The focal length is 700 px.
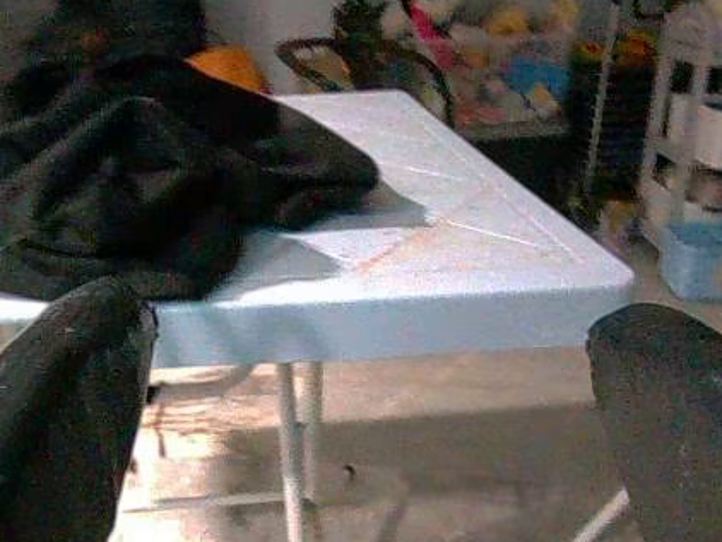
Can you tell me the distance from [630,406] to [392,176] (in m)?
0.53

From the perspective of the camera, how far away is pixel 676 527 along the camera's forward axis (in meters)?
0.08

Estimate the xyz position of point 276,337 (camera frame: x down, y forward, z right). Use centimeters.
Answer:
(3.9, 40.4, -5.0)

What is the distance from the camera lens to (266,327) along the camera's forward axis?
40.0 centimetres

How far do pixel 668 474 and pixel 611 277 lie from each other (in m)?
0.36

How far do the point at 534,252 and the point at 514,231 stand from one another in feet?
0.12

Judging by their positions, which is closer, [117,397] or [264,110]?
[117,397]

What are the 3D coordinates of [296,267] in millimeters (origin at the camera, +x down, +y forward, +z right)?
(-2, 421, -39)

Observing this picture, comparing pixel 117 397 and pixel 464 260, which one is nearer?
pixel 117 397

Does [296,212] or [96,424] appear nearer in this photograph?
[96,424]

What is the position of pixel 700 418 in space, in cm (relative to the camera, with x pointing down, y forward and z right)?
(1.6, 7.5, 3.6)

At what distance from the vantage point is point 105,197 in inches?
14.99

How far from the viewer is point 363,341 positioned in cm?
41.7

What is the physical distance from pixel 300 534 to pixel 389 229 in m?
0.51

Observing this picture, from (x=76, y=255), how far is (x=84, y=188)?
1.56 inches

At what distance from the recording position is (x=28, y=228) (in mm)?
394

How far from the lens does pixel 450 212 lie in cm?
52.3

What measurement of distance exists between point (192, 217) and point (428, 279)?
0.14 metres

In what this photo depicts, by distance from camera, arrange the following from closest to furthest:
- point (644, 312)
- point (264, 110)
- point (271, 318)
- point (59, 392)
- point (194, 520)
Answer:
point (59, 392)
point (644, 312)
point (271, 318)
point (264, 110)
point (194, 520)

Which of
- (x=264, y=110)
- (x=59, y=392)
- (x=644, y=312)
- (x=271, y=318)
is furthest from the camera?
(x=264, y=110)

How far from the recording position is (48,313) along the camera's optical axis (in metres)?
0.08

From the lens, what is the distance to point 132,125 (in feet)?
1.33

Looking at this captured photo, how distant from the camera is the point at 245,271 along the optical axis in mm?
416
